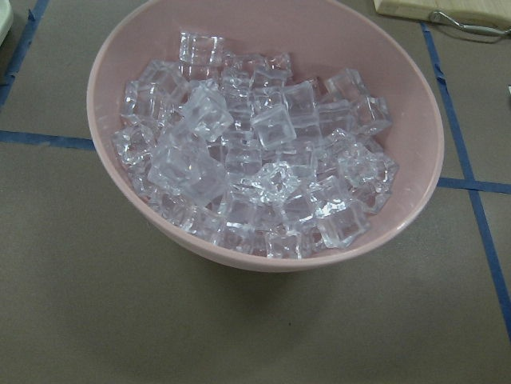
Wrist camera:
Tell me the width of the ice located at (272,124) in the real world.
2.3 cm
